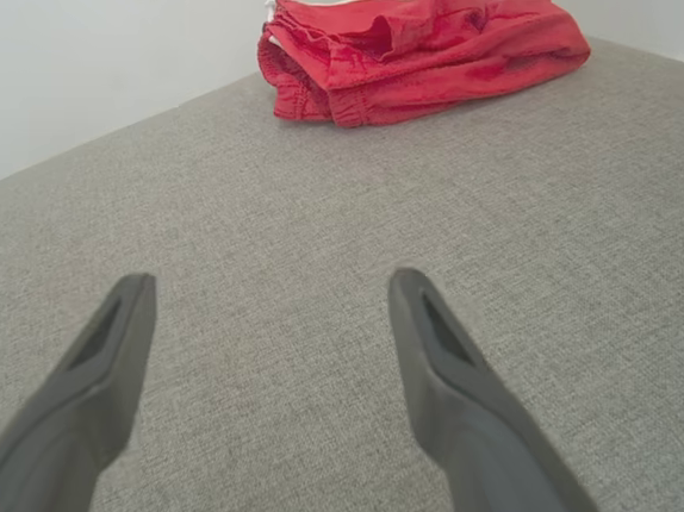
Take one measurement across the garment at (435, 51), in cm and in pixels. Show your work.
Physical size ≈ 18.7 cm
Edges: (262, 67), (584, 39)
Size in pixels = √((584 − 262)² + (67 − 39)²) = 323 px
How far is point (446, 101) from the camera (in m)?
0.31
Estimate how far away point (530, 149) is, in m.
0.27
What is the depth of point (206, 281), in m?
0.25
